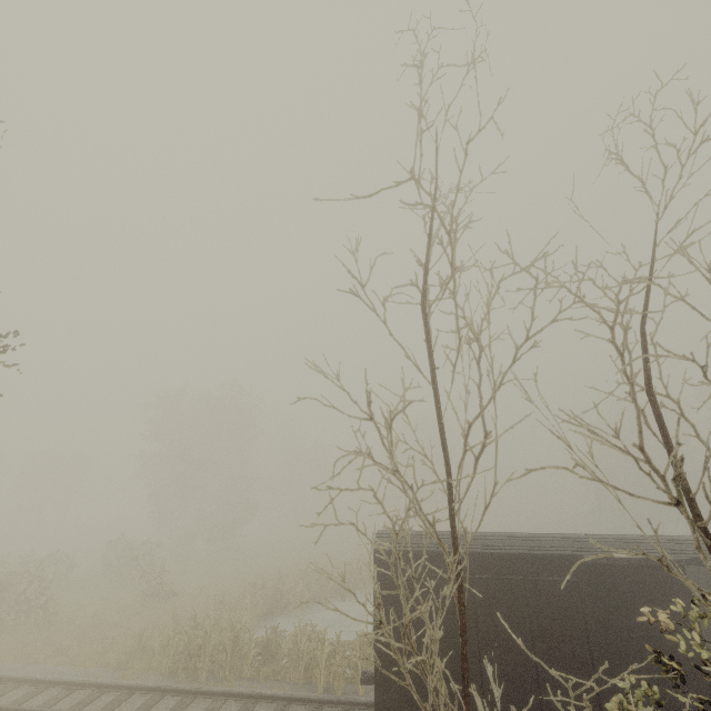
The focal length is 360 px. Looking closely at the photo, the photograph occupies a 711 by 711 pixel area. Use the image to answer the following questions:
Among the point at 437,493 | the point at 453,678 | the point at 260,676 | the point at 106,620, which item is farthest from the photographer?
the point at 437,493

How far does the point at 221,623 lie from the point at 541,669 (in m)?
13.0

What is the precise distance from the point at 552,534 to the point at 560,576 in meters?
2.06

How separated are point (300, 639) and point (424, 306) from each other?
14539 millimetres

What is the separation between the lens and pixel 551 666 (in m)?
8.71

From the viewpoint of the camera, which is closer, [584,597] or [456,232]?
[456,232]

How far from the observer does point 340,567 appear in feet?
98.6

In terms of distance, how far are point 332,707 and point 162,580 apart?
51.6ft

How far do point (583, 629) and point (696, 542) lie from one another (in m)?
8.66

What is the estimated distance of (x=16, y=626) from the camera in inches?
695

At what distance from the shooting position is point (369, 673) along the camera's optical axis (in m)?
10.3

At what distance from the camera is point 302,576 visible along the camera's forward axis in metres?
22.9

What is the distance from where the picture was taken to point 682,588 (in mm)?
8914

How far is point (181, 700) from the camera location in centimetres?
1120

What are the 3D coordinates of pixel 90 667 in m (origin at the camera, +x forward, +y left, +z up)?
(13.71, 10.22, -12.02)

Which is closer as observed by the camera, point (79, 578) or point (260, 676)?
point (260, 676)

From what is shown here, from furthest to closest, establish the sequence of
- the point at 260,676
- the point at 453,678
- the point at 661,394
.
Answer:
1. the point at 260,676
2. the point at 453,678
3. the point at 661,394

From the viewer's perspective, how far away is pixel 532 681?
8648 mm

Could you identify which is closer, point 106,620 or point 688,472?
point 106,620
